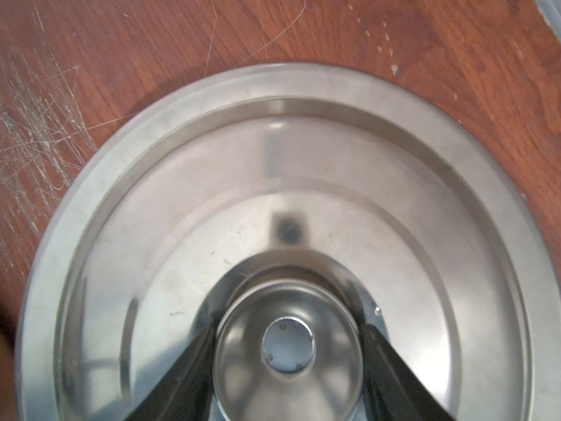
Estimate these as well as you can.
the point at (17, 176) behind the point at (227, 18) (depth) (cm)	2.8
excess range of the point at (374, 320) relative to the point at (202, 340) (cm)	3.5
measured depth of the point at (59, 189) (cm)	14.7
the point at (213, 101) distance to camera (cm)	12.1
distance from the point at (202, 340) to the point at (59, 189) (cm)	13.2
